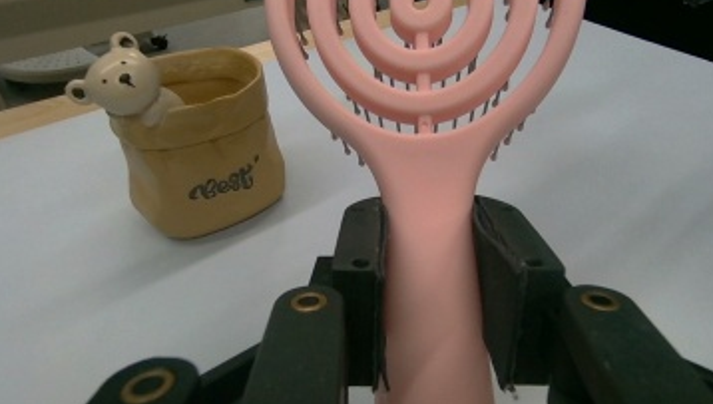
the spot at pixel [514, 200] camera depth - 25.5 centimetres
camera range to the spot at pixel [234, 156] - 22.1 centimetres
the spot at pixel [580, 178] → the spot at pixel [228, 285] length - 22.0 centimetres
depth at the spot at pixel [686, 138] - 29.3 centimetres
